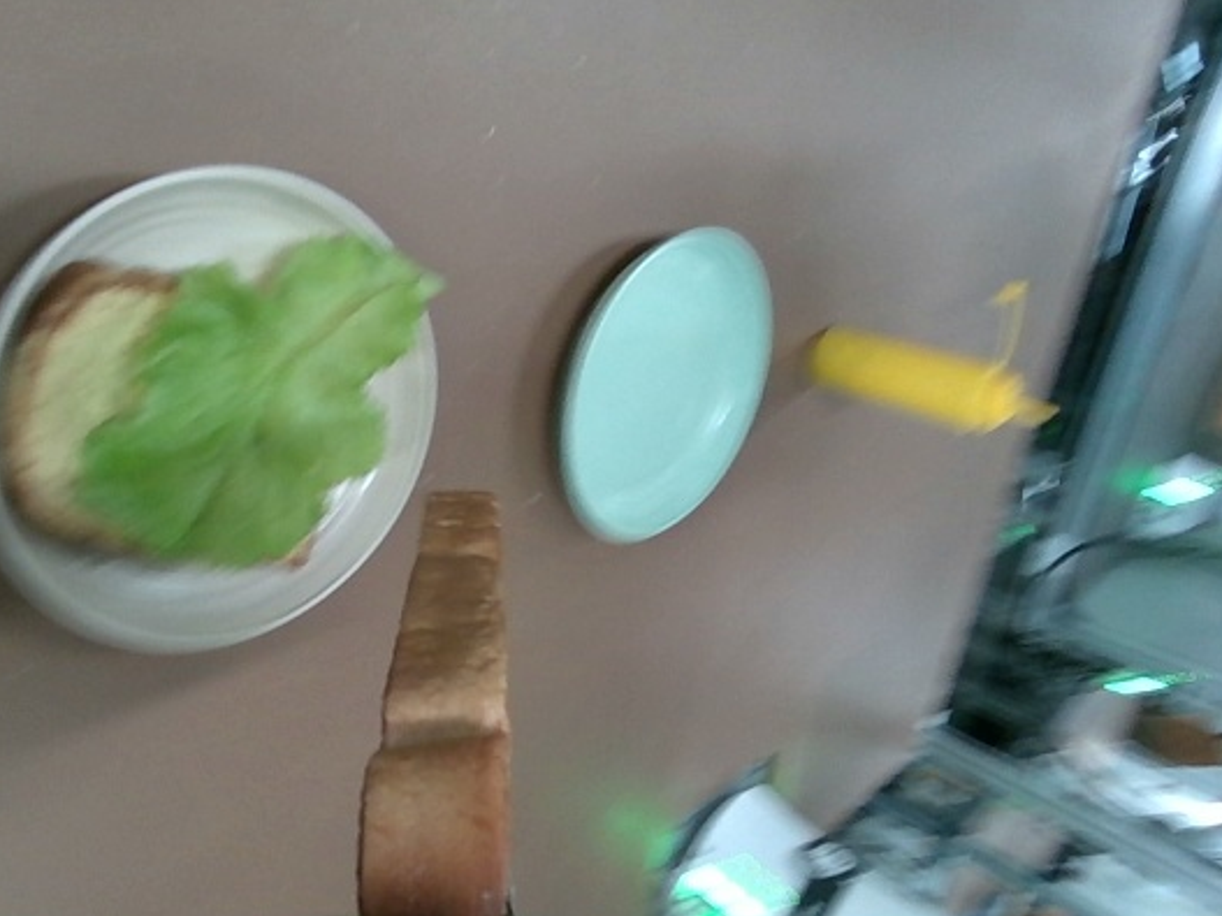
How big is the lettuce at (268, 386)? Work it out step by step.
Real size ≈ 15.5 cm
Edge pixels: (170, 560), (353, 237)
Size in the image = sqrt((353 - 170)^2 + (560 - 237)^2) = 371 px
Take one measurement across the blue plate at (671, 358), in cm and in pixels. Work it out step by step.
Real size ≈ 20.6 cm
Edge pixels: (612, 541), (716, 229)
Size in the image = sqrt((716 - 612)^2 + (541 - 229)^2) = 329 px
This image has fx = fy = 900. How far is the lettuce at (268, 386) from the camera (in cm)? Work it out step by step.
Depth = focal length * real size / size in the image = 900 * 15.5 / 371 = 37.6 cm
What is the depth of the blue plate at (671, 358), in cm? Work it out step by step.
Depth = focal length * real size / size in the image = 900 * 20.6 / 329 = 56.4 cm
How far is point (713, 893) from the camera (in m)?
0.924
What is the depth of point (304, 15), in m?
0.354
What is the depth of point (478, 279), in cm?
46.6
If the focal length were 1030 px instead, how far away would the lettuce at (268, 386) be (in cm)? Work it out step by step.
Depth = focal length * real size / size in the image = 1030 * 15.5 / 371 = 43.0 cm
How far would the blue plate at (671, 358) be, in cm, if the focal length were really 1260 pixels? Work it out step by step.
Depth = focal length * real size / size in the image = 1260 * 20.6 / 329 = 78.9 cm
